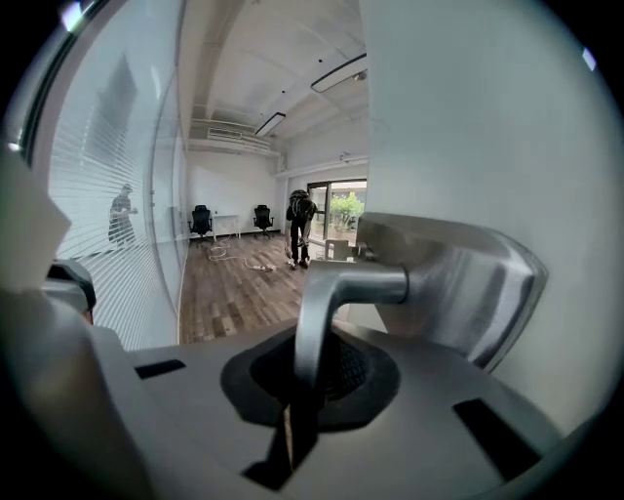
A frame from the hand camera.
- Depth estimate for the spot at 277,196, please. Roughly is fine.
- 509 centimeters.
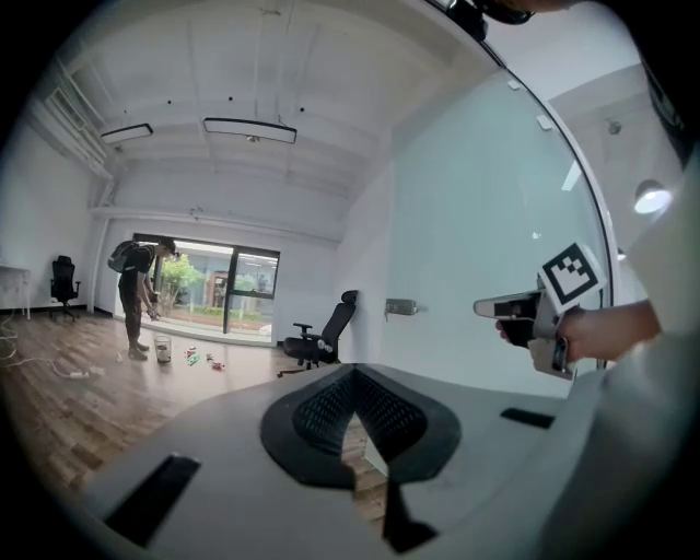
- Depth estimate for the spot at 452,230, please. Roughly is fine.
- 63 centimeters.
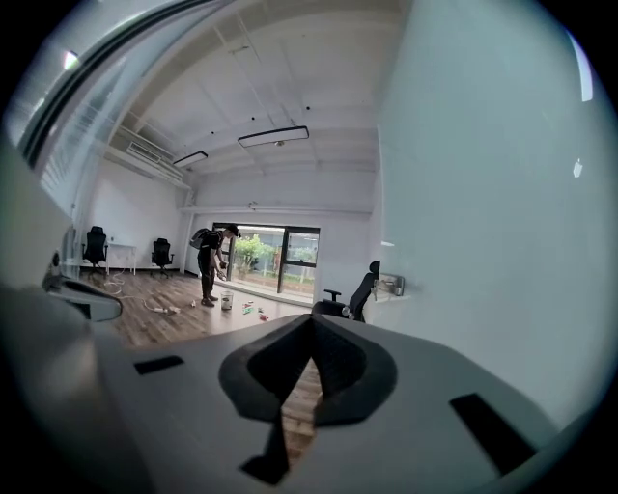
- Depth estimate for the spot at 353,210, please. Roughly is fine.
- 270 centimeters.
